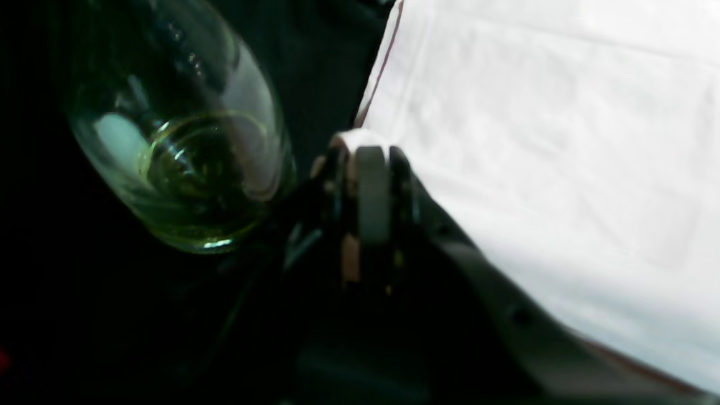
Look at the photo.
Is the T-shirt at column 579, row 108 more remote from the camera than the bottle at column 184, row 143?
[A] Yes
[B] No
A
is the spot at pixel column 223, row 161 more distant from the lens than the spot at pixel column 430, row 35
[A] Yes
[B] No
B
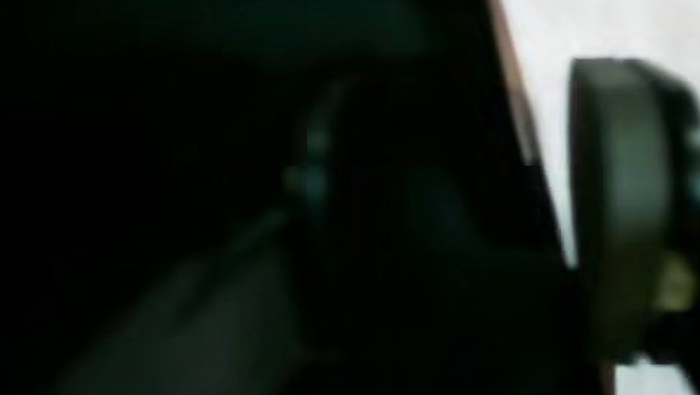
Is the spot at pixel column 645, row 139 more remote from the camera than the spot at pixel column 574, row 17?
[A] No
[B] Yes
A
